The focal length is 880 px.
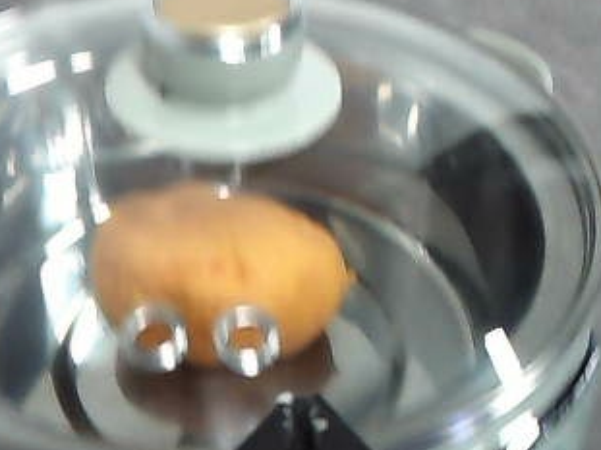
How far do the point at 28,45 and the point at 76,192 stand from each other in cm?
6.1

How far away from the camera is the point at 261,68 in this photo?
0.794 ft

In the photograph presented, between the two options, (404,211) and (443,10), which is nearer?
(404,211)

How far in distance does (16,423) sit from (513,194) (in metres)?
0.191

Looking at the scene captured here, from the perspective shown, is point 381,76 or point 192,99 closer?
point 192,99

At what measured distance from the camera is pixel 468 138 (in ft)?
1.110

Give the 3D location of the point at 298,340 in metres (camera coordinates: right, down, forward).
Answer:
(-0.001, 0.042, 0.319)

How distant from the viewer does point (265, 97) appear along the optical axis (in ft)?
0.823

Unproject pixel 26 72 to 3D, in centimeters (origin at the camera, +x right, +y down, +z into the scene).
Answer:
(-10.4, -5.8, 33.6)

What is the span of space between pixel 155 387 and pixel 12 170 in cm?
9.9

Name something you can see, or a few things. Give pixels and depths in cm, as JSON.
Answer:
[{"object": "lid", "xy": [443, 190], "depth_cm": 35.8}, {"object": "potato", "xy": [219, 271], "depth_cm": 29.6}]

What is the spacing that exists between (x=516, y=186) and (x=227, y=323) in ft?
0.412

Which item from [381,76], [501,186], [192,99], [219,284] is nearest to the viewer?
[192,99]

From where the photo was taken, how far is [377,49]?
0.354 metres

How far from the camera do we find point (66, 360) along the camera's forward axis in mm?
341

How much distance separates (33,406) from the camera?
0.320 meters

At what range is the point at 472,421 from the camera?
0.727ft

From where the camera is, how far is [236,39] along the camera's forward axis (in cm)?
23.8
